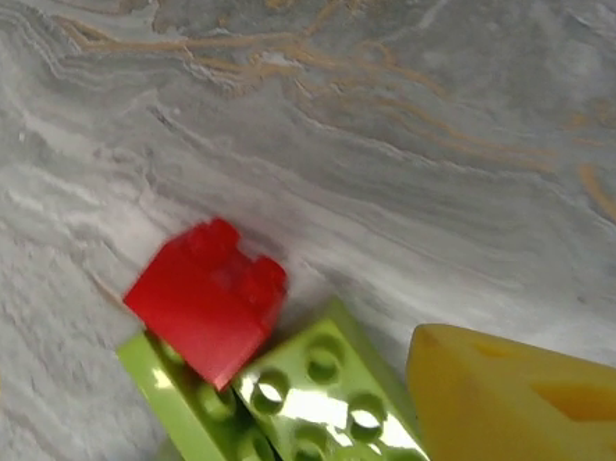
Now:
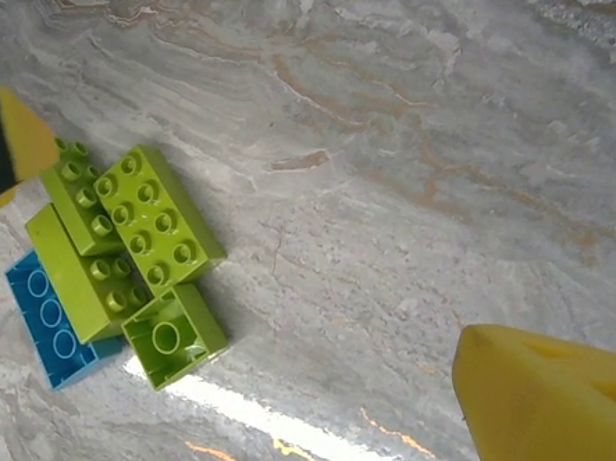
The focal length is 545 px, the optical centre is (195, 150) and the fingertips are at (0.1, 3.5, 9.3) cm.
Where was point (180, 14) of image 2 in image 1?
[354, 73]
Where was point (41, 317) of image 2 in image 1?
out of view
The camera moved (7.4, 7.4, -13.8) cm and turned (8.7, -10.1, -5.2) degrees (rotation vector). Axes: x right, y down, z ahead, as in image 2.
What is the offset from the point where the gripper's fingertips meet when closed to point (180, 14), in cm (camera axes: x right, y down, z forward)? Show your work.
In image 1: (354, 73)
Lens distortion: small
Without the rotation = (354, 73) rotated by (-8.7, 10.1, 5.2) degrees = (466, 174)
Shift in x = 466 - 180 = 286 px
Pixels from centre = 466 - 195 = 271 px
Depth = (focal length * move right - pixels from centre * move ahead) / shift = (545 * 7.4 - 271 * (-13.8)) / 286 = (4033 - (-3739.8)) / 286 = 7772.8 / 286 = 27.2 cm
Right of the camera = (x - centre x) * depth / focal length = (180 - 195) * 27.2 / 545 = -0.7 cm
Down from the camera = (y - centre y) * depth / focal length = (14 - 150) * 27.2 / 545 = -6.8 cm
Offset = (right, down, depth) - fingertips = (-0.7, -6.8, 27.2) - (0.1, 3.5, 9.3) = (-0.8, -10.3, 17.9) cm
Between the fingers? no
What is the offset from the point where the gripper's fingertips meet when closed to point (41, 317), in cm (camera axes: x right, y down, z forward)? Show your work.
In image 1: out of view, so can't triangulate
Depth by eye ~ 26.3 cm
Right of the camera = (x - centre x) * depth / focal length = (41 - 195) * 26.3 / 545 = -7.4 cm
Down from the camera = (y - centre y) * depth / focal length = (317 - 150) * 26.3 / 545 = 8.1 cm
Offset = (right, down, depth) - fingertips = (-7.4, 8.1, 26.3) - (0.1, 3.5, 9.3) = (-7.5, 4.6, 17.0) cm
Between the fingers? no
